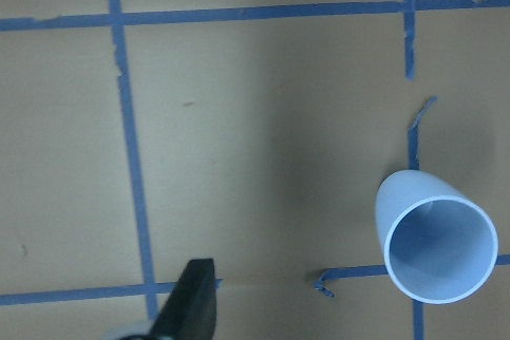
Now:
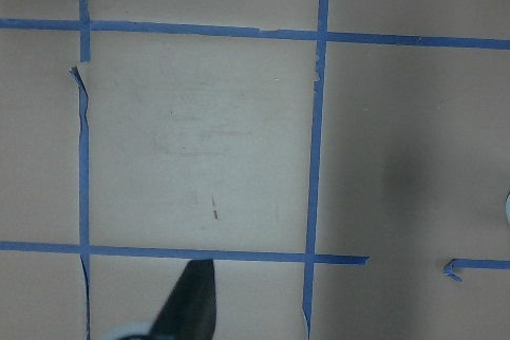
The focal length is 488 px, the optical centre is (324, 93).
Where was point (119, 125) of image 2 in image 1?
out of view
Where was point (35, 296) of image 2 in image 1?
out of view
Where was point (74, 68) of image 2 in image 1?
out of view
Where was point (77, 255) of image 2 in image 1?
out of view
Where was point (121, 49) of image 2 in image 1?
out of view
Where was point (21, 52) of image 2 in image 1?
out of view
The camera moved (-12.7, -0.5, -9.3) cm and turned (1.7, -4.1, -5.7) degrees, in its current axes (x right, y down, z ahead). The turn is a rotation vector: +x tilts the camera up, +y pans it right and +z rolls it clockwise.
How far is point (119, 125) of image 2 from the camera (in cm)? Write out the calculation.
In image 1: out of view, so can't triangulate
Depth ~ 51.1 cm
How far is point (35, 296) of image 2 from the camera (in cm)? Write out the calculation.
In image 1: out of view, so can't triangulate
Depth ~ 53.0 cm
